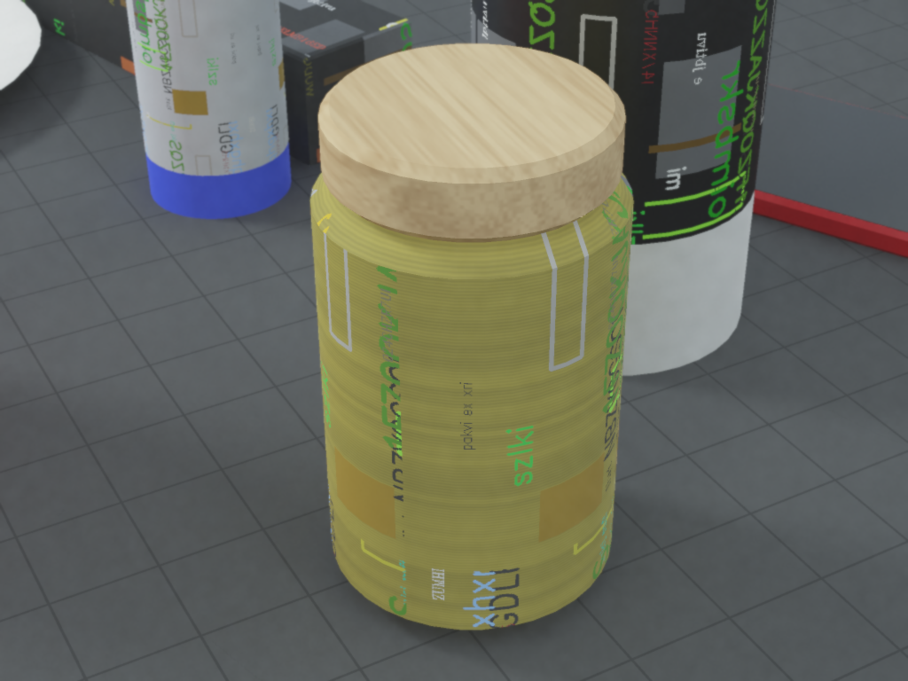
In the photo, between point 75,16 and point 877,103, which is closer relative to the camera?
point 877,103

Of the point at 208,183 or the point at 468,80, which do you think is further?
the point at 208,183

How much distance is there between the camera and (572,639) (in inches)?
13.28

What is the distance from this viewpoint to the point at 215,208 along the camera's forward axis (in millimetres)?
487

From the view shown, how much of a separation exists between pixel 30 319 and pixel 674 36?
7.72 inches

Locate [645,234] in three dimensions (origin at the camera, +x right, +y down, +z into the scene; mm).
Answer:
(47, -26, 394)

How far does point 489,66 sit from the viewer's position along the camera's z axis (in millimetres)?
312

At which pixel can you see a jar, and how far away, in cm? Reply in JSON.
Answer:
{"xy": [472, 329], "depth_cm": 29.0}

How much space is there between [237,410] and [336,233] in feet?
0.401

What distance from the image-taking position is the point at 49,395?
41.2 centimetres

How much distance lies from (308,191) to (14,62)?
5.06 inches

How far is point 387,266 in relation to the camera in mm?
287

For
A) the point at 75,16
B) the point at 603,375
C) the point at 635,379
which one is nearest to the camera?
the point at 603,375

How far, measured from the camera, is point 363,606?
34.6 centimetres

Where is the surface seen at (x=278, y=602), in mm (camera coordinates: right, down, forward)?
(-38, 57, 347)

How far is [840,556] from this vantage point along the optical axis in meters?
0.359

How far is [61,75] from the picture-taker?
1.892 feet

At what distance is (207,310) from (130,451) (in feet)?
0.213
